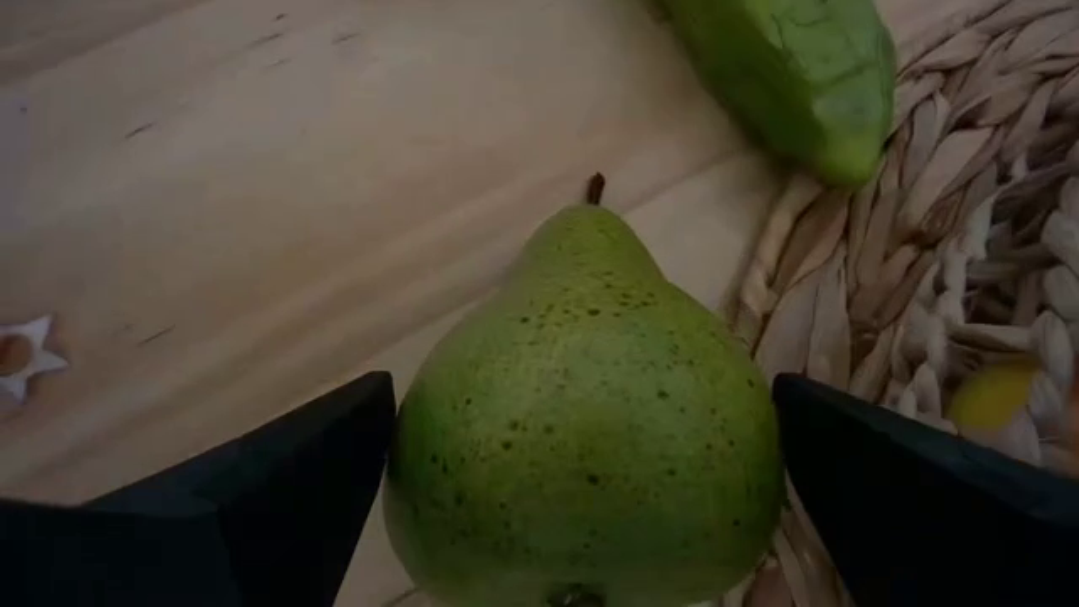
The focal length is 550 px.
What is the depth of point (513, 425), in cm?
7.7
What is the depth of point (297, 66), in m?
0.151
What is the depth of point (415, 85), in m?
0.156
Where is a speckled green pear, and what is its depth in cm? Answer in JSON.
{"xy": [587, 427], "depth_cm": 7.7}
